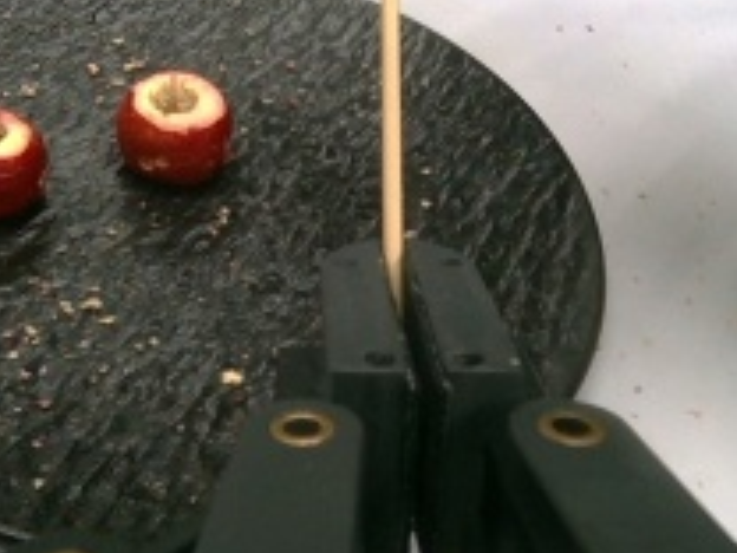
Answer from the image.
Kindly provide the distance between the spot at (621, 271) and the spot at (391, 349). Report lengths in cm. Use a full sentence.

Going straight from the spot at (621, 271) to the spot at (391, 349) covers 17.0 centimeters.

Depth of the spot at (568, 501) from the viewer (cm)? Use a full sentence.

The distance between the lens and the spot at (568, 501) is 6.3 centimeters.

please estimate depth for the spot at (391, 349)
Report lengths in cm. Use a full sentence.

The distance between the lens and the spot at (391, 349) is 8.2 centimeters.

which one is more distant the spot at (621, 271) or the spot at (178, 395)
Use a full sentence.

Of the spot at (621, 271) and the spot at (178, 395), the more remote from the camera is the spot at (621, 271).

What's the range from the camera to the spot at (359, 179) (cm)? Use a full sentence.

Seen from the camera, the spot at (359, 179) lies at a depth of 22.4 centimeters.

So how much further back is the spot at (589, 90) than the spot at (526, 147), then (cm)? Use a full sentence.

Compared with the spot at (526, 147), the spot at (589, 90) is farther from the lens by 7.1 centimeters.

